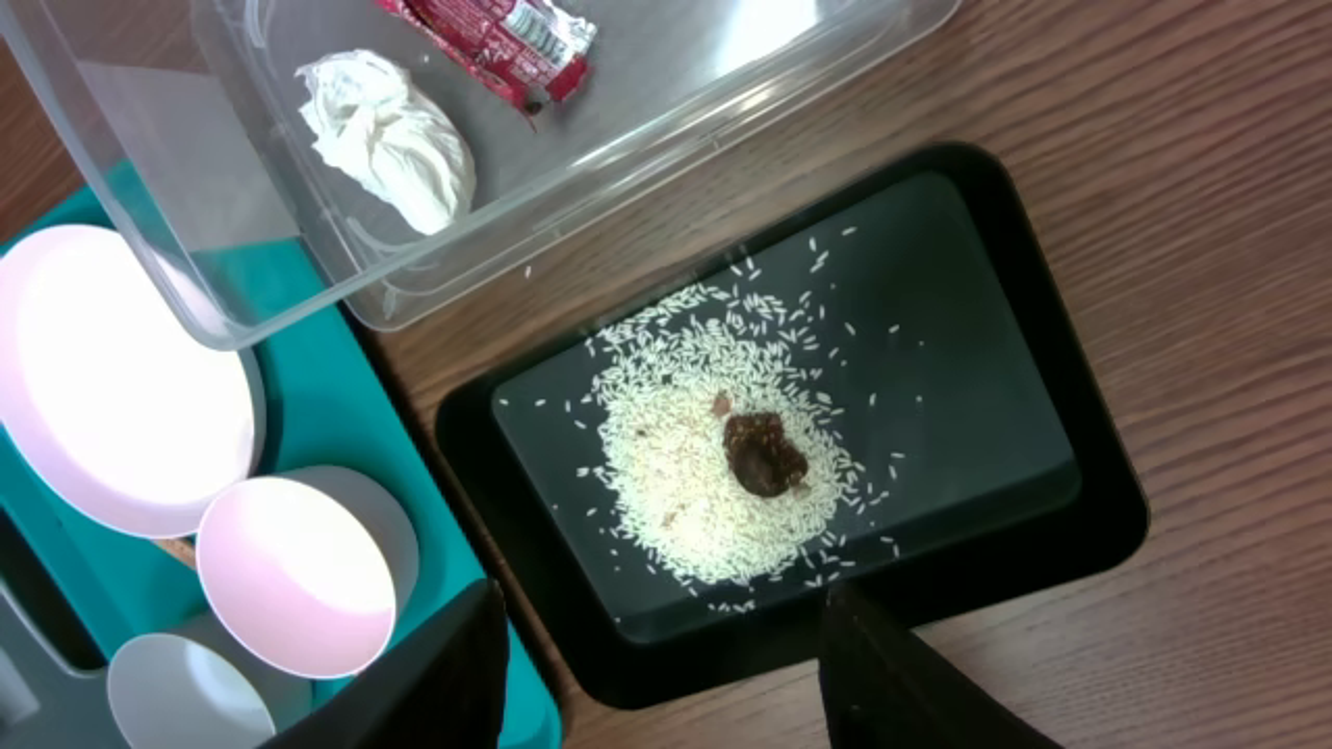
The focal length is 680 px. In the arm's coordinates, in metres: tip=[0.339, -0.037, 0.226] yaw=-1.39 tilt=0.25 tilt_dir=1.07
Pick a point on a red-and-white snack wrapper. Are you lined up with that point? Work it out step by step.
Red-and-white snack wrapper: pixel (515, 40)
Where the gripper would land: (759, 315)
Error right in the image ≈ -0.107 m
Error up in the image ≈ 0.118 m
Image right, in the arm's axes = (cos(yaw), sin(yaw)) = (cos(-1.39), sin(-1.39)) = (0.180, -0.984)
Image up, in the arm's axes = (-sin(yaw), cos(yaw)) = (0.984, 0.180)
Move = error right × image right + error up × image up = -0.107 × (0.180, -0.984) + 0.118 × (0.984, 0.180) = (0.097, 0.127) m
Goal = tip + move = (0.339, -0.037) + (0.097, 0.127) = (0.436, 0.090) m
Distance to move = √(0.097² + 0.127²) = 0.160 m
Lined up (within 0.02 m)? 0.160 ≥ 0.02, so no
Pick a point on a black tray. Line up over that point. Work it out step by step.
Black tray: pixel (1010, 517)
Where the gripper would land: (759, 315)
Error right in the image ≈ 0.121 m
Error up in the image ≈ -0.091 m
Image right, in the arm's axes = (cos(yaw), sin(yaw)) = (cos(-1.39), sin(-1.39)) = (0.180, -0.984)
Image up, in the arm's axes = (-sin(yaw), cos(yaw)) = (0.984, 0.180)
Move = error right × image right + error up × image up = 0.121 × (0.180, -0.984) + (-0.091) × (0.984, 0.180) = (-0.068, -0.135) m
Goal = tip + move = (0.339, -0.037) + (-0.068, -0.135) = (0.271, -0.172) m
Distance to move = √((-0.068)² + (-0.135)²) = 0.151 m
Lined up to begin with (within 0.02 m)? 0.151 ≥ 0.02, so no
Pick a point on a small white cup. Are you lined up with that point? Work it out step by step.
Small white cup: pixel (306, 550)
Where the gripper would land: (759, 315)
Error right in the image ≈ -0.253 m
Error up in the image ≈ -0.146 m
Image right, in the arm's axes = (cos(yaw), sin(yaw)) = (cos(-1.39), sin(-1.39)) = (0.180, -0.984)
Image up, in the arm's axes = (-sin(yaw), cos(yaw)) = (0.984, 0.180)
Move = error right × image right + error up × image up = -0.253 × (0.180, -0.984) + (-0.146) × (0.984, 0.180) = (-0.189, 0.223) m
Goal = tip + move = (0.339, -0.037) + (-0.189, 0.223) = (0.150, 0.186) m
Distance to move = √((-0.189)² + 0.223²) = 0.292 m
Lined up (within 0.02 m)? 0.292 ≥ 0.02, so no
